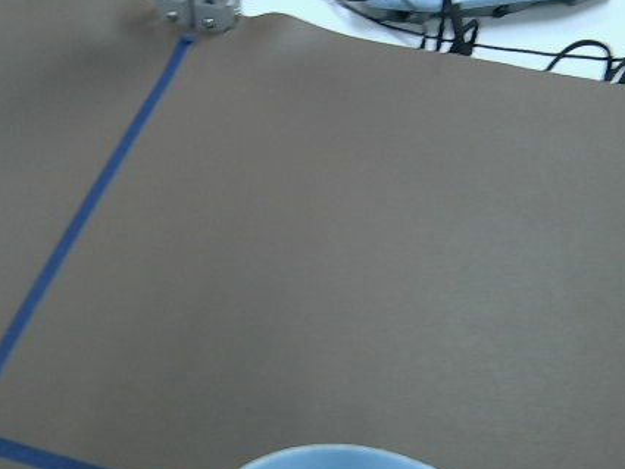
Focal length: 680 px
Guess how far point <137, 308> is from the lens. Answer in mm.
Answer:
Approximately 417 mm.
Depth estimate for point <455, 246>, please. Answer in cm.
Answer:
That's 45.4 cm.
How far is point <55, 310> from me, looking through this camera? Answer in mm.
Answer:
414 mm, roughly.
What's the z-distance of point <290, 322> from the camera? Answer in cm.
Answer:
Around 41.4 cm.
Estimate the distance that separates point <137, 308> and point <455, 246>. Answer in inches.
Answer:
It's about 8.3 in.
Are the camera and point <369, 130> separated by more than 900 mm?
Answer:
no
